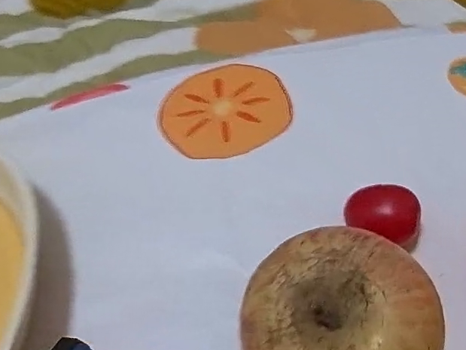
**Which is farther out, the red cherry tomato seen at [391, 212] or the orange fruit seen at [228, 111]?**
The orange fruit.

